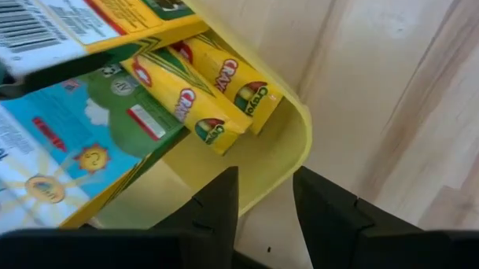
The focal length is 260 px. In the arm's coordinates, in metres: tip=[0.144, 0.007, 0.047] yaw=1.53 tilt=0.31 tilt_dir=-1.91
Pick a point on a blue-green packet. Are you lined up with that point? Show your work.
Blue-green packet: at (60, 160)
Where the gripper would land: (285, 141)
Error right in the image: about -0.097 m
Error up in the image: about 0.003 m
Image right, in the arm's axes = (cos(yaw), sin(yaw)) = (cos(1.53), sin(1.53)) = (0.041, 0.999)
Image up, in the arm's axes = (-sin(yaw), cos(yaw)) = (-0.999, 0.041)
Move = error right * image right + error up * image up = -0.097 * (0.041, 0.999) + 0.003 * (-0.999, 0.041) = (-0.007, -0.097) m
Goal = tip + move = (0.144, 0.007) + (-0.007, -0.097) = (0.137, -0.090) m
Distance to move = sqrt((-0.007)^2 + (-0.097)^2) = 0.097 m
Lined up (within 0.02 m)? 0.097 >= 0.02, so no
